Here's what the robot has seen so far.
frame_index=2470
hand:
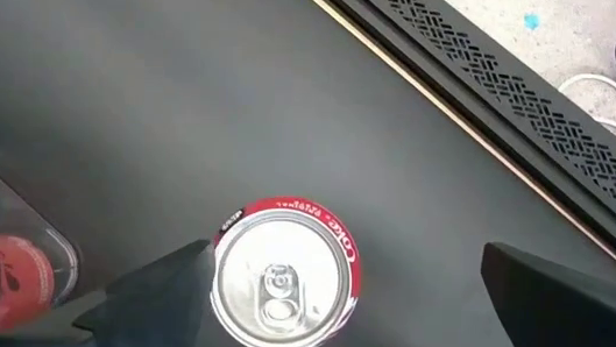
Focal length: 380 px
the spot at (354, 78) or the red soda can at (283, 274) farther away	The spot at (354, 78).
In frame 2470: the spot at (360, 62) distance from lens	27.0 cm.
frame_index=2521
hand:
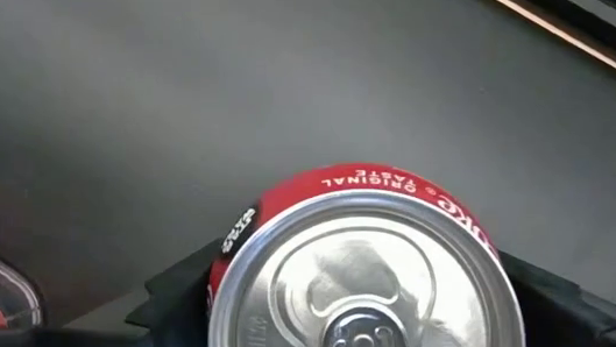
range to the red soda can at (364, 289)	5.4 cm.
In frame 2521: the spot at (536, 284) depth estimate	7.2 cm.
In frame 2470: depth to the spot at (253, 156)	26.3 cm.
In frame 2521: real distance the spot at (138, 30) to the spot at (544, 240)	22.3 cm.
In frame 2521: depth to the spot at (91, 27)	19.1 cm.
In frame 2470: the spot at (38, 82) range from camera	27.2 cm.
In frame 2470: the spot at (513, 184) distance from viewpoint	25.6 cm.
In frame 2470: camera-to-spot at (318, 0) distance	27.5 cm.
